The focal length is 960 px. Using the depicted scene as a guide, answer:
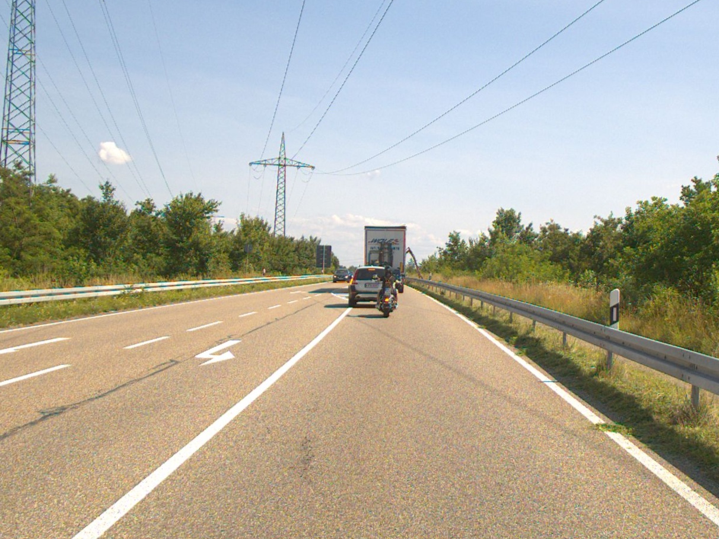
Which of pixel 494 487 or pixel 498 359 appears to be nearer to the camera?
pixel 494 487

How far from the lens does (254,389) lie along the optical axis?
11878 millimetres

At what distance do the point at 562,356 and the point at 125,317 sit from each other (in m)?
15.6

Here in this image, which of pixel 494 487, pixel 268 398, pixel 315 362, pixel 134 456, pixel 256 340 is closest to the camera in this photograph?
pixel 494 487

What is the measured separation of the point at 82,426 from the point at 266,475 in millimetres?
2900

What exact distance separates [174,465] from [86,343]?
465 inches

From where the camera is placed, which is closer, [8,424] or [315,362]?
[8,424]

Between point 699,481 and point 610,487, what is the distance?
689 millimetres

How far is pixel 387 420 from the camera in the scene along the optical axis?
9.62m

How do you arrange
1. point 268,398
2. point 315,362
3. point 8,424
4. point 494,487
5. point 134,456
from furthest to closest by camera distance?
point 315,362 > point 268,398 > point 8,424 > point 134,456 > point 494,487

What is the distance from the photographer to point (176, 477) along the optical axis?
22.8 ft

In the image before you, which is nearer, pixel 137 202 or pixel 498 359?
pixel 498 359

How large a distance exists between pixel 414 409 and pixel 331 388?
1984mm

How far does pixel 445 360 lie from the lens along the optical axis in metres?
15.9

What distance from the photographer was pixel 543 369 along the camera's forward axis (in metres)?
14.7

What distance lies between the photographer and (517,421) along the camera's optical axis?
968 centimetres

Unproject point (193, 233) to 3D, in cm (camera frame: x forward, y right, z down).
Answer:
(6449, -1106, -232)

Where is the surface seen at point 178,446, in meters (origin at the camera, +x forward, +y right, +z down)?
(8.16, -1.52, 1.42)

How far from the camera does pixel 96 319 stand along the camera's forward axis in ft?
89.6

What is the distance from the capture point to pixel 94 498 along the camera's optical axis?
634 cm

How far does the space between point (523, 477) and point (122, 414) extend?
460cm

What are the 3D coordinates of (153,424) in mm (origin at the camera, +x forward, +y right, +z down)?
(9310, -1974, 1421)

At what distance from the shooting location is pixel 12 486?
6.75 m
